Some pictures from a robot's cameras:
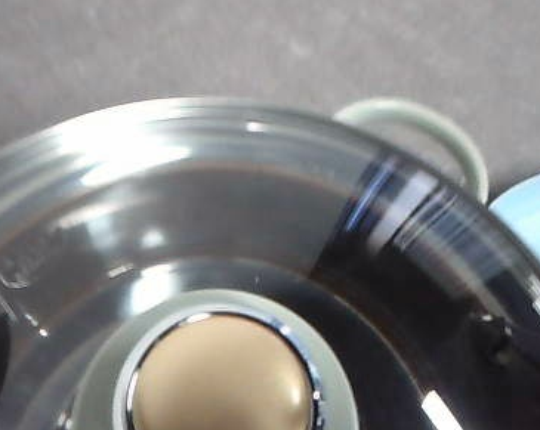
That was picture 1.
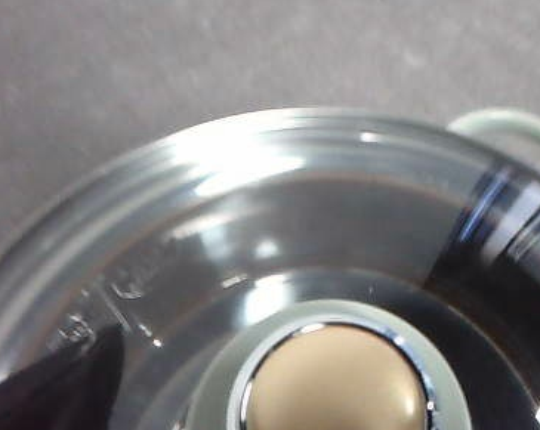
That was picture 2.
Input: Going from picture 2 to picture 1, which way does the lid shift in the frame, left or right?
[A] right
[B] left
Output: B
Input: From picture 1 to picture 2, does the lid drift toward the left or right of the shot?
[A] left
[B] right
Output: B
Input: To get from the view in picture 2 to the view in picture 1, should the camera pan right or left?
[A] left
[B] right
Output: B
